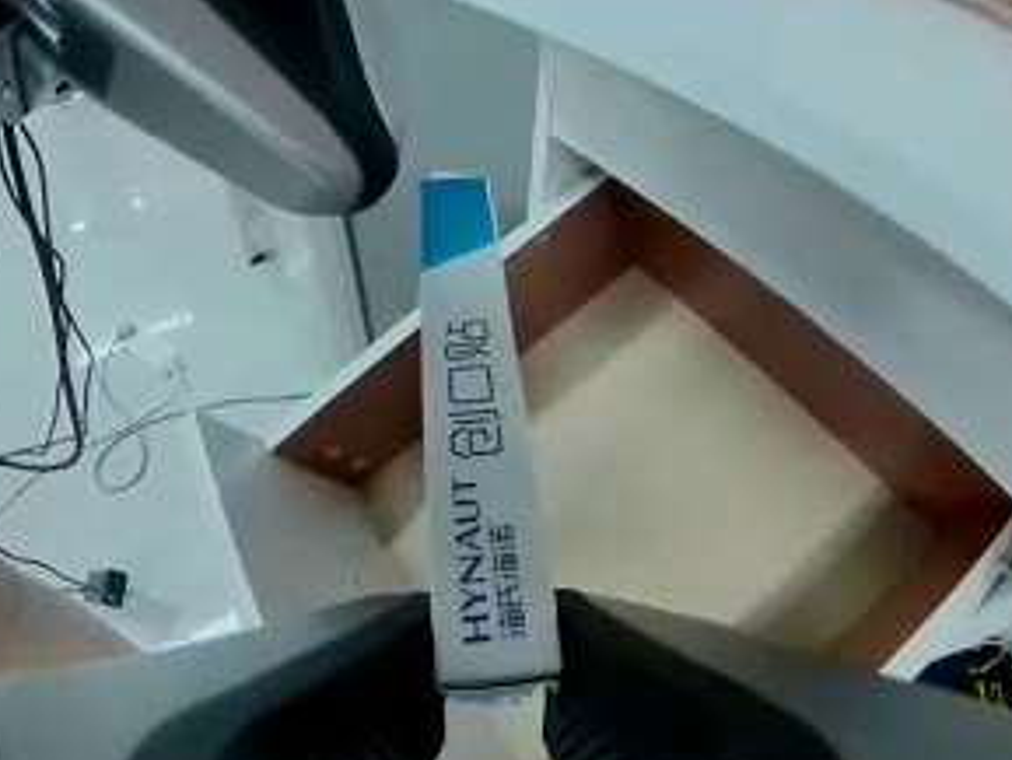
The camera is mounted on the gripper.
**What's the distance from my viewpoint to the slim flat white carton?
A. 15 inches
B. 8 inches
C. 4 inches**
C

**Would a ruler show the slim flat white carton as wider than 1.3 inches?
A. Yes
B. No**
B

